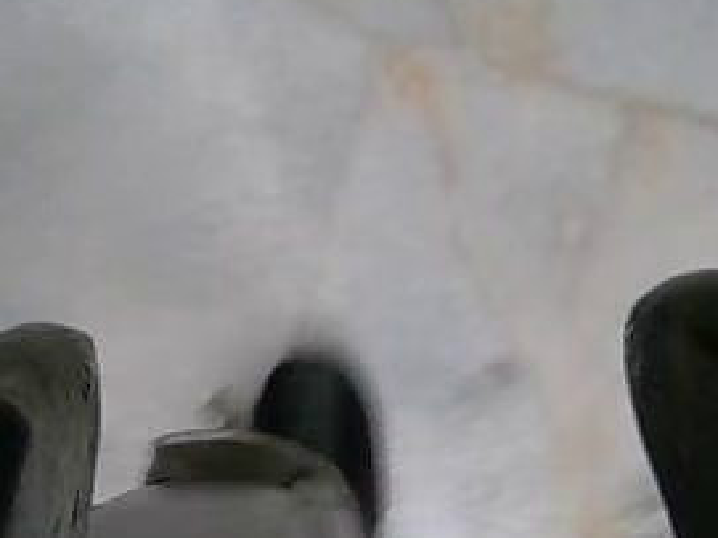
point x=319, y=332 observed depth	632 mm
point x=589, y=35 camera distance	651 mm
camera-to-point x=684, y=290 distance	100 mm
depth reading for point x=480, y=367	640 mm
point x=46, y=112 observed depth	623 mm
